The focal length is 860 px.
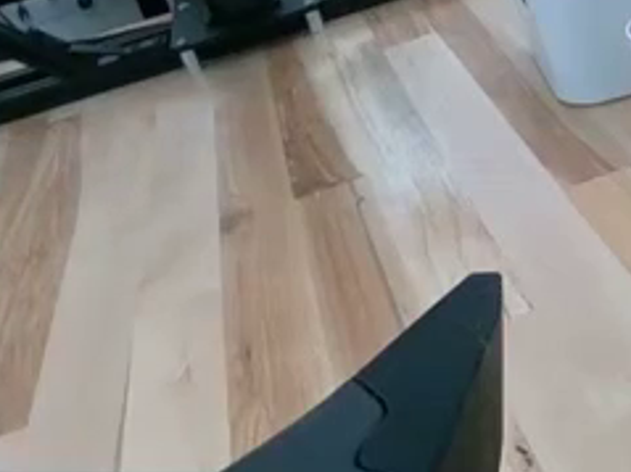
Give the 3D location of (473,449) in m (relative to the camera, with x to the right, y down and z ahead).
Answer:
(0.015, 0.020, 0.079)

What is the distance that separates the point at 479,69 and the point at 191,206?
208 mm

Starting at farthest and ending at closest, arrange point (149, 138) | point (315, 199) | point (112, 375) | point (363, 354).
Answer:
point (149, 138)
point (315, 199)
point (112, 375)
point (363, 354)

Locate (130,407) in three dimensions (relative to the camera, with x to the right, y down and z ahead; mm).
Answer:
(-75, 72, 394)

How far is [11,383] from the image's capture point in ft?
1.44

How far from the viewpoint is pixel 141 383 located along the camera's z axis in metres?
0.41

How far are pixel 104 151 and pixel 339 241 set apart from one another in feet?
0.86

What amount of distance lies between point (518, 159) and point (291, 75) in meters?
0.26

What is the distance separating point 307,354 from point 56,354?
136 millimetres

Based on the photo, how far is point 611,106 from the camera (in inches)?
18.31

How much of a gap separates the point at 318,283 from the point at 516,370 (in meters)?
0.12

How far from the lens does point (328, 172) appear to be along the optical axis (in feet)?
1.68

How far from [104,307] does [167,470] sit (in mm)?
137

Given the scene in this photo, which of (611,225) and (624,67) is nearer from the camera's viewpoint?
(611,225)

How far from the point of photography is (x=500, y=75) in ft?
1.80

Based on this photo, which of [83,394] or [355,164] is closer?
[83,394]

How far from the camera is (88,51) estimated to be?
0.76 m

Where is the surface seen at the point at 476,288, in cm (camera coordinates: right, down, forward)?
(1.9, 0.6, 9.8)

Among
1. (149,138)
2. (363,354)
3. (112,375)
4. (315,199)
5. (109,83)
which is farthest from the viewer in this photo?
(109,83)

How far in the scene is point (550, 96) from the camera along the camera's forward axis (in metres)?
0.50

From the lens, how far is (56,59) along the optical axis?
750 millimetres

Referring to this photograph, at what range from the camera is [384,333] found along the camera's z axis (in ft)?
1.23

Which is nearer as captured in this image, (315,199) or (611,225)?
(611,225)
